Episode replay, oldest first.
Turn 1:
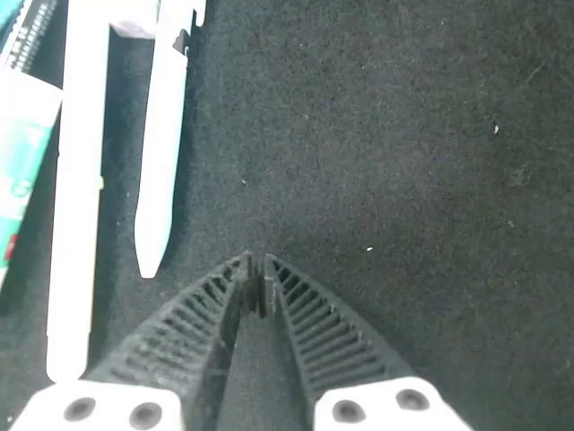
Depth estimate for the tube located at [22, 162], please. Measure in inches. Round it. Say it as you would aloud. five inches
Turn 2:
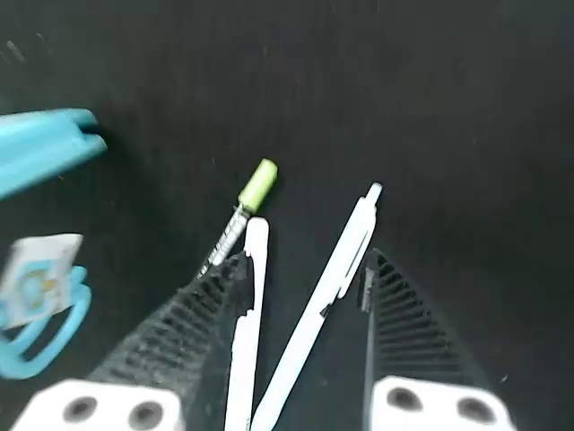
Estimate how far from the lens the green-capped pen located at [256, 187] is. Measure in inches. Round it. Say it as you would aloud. eight inches
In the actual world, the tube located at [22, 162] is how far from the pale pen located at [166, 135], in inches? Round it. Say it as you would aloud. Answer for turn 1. two inches
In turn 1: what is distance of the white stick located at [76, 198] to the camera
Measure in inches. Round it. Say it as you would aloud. five inches
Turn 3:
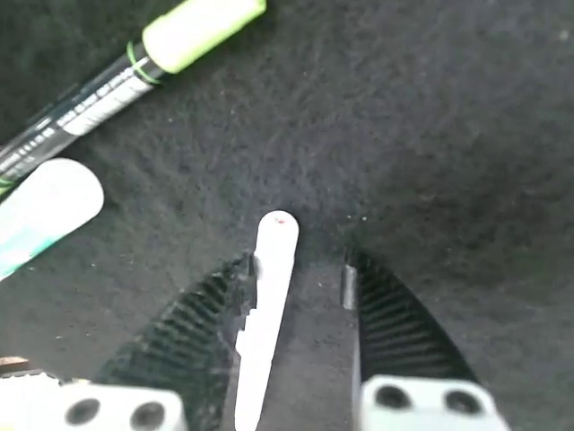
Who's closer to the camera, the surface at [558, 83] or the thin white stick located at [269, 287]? the surface at [558, 83]
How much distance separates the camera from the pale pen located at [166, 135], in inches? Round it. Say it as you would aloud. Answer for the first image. five inches
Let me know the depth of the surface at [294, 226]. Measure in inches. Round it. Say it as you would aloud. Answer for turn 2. nine inches
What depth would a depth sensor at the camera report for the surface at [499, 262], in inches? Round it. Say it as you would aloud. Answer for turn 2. eight inches
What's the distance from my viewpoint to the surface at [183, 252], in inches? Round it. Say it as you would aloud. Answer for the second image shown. nine inches
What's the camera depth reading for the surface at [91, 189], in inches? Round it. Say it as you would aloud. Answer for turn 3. five inches
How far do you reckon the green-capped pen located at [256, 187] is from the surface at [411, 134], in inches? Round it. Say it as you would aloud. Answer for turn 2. three inches
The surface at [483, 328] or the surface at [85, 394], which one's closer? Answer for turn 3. the surface at [85, 394]
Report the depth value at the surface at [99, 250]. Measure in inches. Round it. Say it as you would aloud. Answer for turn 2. nine inches
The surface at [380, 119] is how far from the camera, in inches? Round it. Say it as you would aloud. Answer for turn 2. nine inches
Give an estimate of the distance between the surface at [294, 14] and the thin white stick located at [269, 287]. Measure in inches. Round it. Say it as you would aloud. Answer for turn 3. three inches
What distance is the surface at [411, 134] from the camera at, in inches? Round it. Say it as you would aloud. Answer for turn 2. nine inches
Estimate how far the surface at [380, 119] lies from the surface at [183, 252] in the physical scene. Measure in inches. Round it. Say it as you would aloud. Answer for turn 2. five inches
